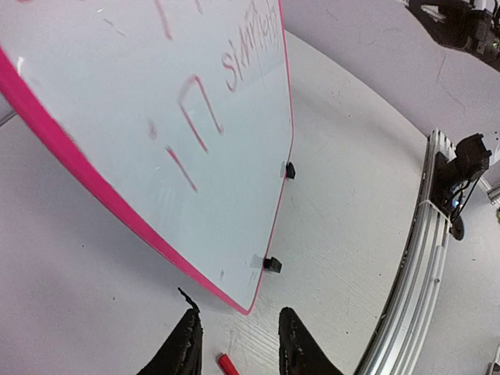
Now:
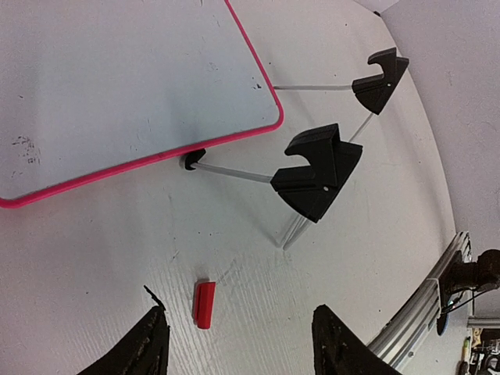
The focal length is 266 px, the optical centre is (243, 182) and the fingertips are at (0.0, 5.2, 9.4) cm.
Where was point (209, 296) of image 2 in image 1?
[228, 364]
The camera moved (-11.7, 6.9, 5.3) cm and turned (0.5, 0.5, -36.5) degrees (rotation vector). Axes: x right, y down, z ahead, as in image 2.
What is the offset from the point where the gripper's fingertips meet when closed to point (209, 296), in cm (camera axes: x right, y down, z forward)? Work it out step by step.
In image 1: (228, 364)
Lens distortion: too large to triangulate
Estimated depth ≈ 20.9 cm
Right of the camera ≈ -2.8 cm
Down from the camera ≈ 9.6 cm
From the fingertips = (right, down, depth) - fingertips = (-2.8, 9.6, 20.9) - (0.0, 5.2, 9.4) = (-2.8, 4.4, 11.5) cm
Between the fingers? no
